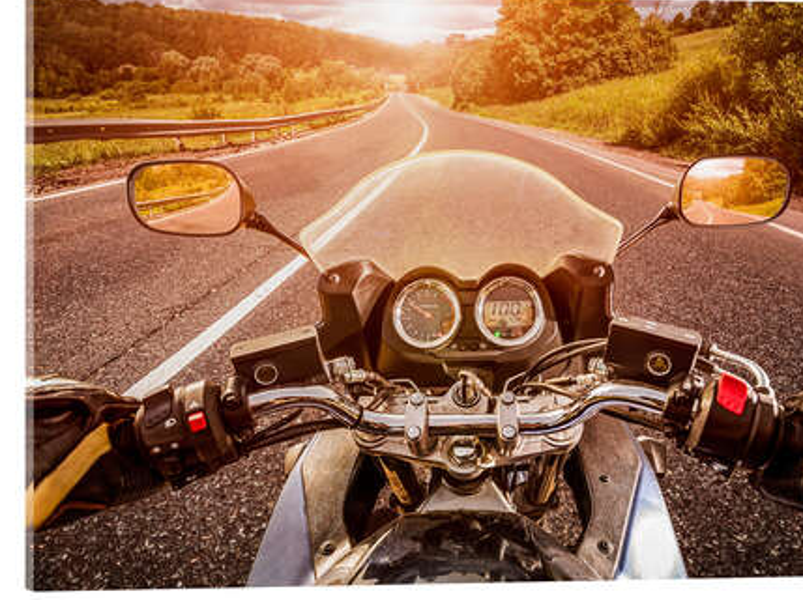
Question: Estimate the distance from the camera to the windscreen at pixel (461, 219).
Answer: About 75.5cm.

